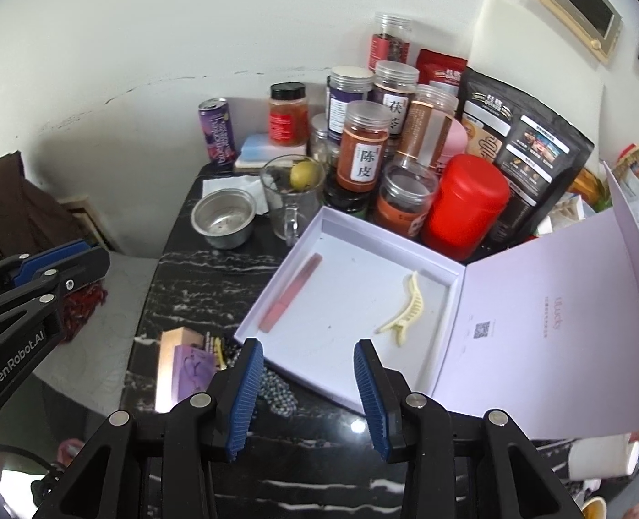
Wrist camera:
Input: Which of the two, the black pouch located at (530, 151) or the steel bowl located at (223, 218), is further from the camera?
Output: Comparing how far the black pouch located at (530, 151) and the steel bowl located at (223, 218) are from the camera, the farther is the steel bowl.
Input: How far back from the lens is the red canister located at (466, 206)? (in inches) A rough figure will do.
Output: The red canister located at (466, 206) appears at a camera distance of 13 in.
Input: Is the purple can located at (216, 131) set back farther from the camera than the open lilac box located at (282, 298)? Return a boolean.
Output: True
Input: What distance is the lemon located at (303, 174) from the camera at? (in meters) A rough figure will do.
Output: Looking through the camera, the lemon located at (303, 174) is about 0.44 m away.
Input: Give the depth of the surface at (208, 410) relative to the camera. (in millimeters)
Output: The distance from the camera to the surface at (208, 410) is 68 mm.
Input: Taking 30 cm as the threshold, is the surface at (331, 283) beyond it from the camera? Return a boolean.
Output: True
